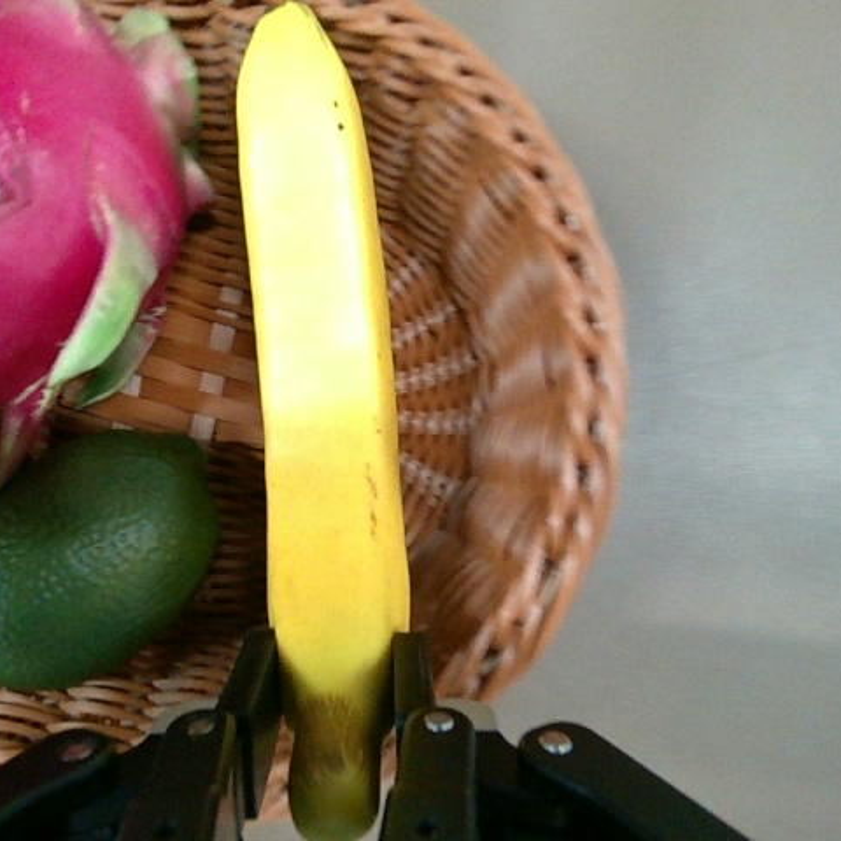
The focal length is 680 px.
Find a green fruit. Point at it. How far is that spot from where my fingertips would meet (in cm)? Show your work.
Where the fingertips would meet: pixel (336, 670), depth ~ 16.4 cm
Green fruit: pixel (79, 556), depth ~ 17.7 cm
Forward = object depth - fingertip depth = 17.7 - 16.4 = 1.3 cm
Right of the fingertips ~ -6.8 cm
Down from the fingertips ~ -2.5 cm
Distance = sqrt(forward**2 + right**2 + down**2) = sqrt(1.3**2 + (-6.8)**2 + (-2.5)**2) = 7.4 cm
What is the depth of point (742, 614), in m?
0.23
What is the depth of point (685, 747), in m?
0.23
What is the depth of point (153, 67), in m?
0.17
